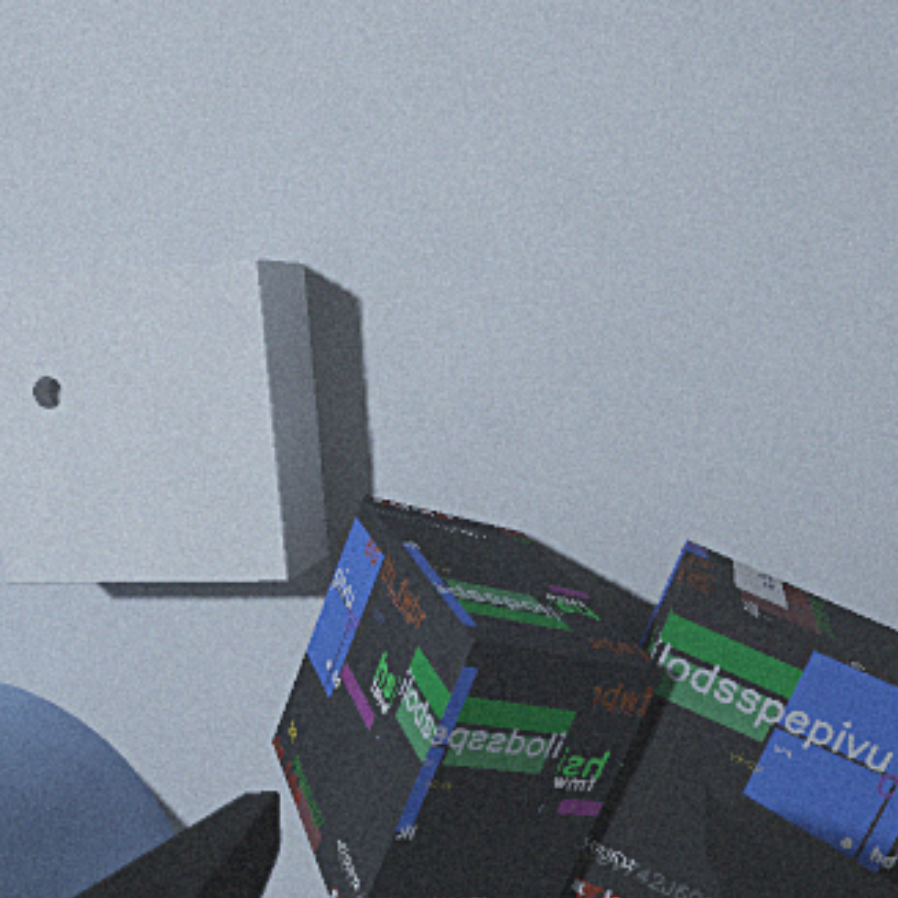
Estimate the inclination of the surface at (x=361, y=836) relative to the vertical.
37°
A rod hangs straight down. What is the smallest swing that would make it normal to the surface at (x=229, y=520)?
0°
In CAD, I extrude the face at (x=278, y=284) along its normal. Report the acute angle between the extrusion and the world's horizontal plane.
0°
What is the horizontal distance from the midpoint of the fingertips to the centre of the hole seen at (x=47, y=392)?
15.2 centimetres
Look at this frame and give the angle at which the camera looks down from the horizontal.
74°
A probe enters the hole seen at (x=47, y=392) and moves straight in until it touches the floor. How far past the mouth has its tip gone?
0.7 centimetres
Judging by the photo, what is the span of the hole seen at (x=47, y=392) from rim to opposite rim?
0.9 centimetres
